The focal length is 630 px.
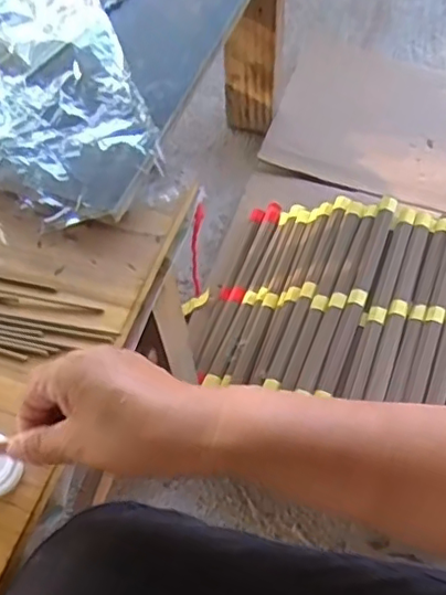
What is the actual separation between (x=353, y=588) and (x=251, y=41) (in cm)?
85.6

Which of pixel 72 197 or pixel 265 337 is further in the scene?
pixel 265 337

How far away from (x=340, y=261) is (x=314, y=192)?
0.241 meters

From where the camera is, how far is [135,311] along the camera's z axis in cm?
45.4

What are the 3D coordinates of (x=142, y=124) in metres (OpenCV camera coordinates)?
(-0.060, -0.127, 0.501)

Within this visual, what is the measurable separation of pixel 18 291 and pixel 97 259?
61 millimetres

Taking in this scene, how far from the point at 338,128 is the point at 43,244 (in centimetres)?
71.8

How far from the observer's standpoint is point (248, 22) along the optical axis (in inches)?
38.75

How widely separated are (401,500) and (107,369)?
0.160 m

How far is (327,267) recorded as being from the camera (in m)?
0.830

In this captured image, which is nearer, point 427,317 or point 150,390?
point 150,390

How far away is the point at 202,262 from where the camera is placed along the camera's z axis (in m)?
1.008

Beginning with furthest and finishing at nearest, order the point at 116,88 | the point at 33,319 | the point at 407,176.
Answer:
the point at 407,176, the point at 116,88, the point at 33,319

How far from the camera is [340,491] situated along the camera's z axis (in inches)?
12.03

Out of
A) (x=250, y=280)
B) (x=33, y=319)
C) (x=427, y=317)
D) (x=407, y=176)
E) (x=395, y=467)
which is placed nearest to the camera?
(x=395, y=467)

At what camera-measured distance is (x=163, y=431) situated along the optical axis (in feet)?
0.989

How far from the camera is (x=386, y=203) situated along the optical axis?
0.854m

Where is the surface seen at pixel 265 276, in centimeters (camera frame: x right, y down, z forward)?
(5.9, -2.6, 89.7)

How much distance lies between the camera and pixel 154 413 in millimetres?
304

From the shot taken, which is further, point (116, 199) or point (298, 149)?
point (298, 149)

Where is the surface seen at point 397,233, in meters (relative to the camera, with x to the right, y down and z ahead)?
(0.226, -0.079, 0.844)

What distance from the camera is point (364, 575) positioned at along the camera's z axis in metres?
0.360

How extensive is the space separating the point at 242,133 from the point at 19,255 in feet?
2.374
